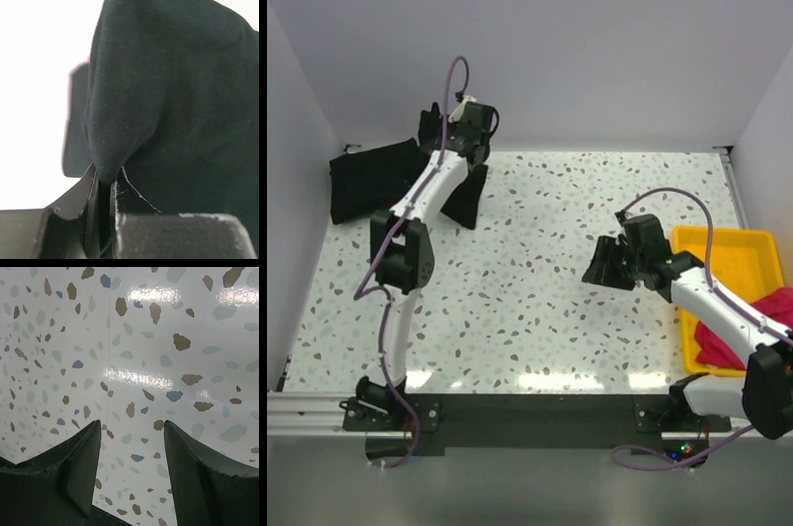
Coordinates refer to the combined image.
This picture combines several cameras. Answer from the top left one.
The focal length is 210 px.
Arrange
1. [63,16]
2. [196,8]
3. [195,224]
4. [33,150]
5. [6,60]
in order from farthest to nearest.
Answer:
[33,150] → [63,16] → [6,60] → [196,8] → [195,224]

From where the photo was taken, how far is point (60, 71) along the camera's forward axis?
418mm

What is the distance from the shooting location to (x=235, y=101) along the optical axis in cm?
20.9

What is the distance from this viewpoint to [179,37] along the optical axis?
6.74 inches

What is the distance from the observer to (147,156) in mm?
175

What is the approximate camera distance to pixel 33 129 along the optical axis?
0.41 m

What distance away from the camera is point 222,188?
0.21 m

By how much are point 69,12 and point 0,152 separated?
286 mm

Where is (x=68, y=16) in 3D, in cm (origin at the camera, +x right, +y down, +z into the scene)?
(-11.2, -20.7, 37.9)

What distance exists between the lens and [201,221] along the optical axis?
0.107ft

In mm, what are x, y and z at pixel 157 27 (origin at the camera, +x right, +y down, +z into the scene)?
(21, -76, 158)

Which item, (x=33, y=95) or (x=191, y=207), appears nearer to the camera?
(x=191, y=207)

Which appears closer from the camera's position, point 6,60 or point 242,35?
point 242,35

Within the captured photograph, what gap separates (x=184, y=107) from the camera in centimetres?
18.8

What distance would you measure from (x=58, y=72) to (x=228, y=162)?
347 mm

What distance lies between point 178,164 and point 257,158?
0.09 metres

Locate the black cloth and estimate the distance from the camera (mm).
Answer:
[186,97], 188 mm

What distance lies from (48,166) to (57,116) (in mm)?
111
